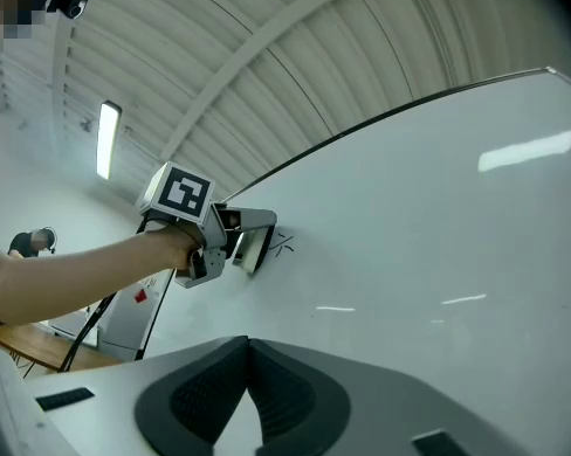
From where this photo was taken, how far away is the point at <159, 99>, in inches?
Approx. 49.4 in
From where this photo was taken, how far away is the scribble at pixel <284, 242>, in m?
Approx. 0.298 m
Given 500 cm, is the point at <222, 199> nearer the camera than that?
Yes
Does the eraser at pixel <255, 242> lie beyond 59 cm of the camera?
No
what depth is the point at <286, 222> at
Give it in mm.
Approx. 326 mm
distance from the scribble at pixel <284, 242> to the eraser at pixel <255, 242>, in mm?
Approx. 49 mm
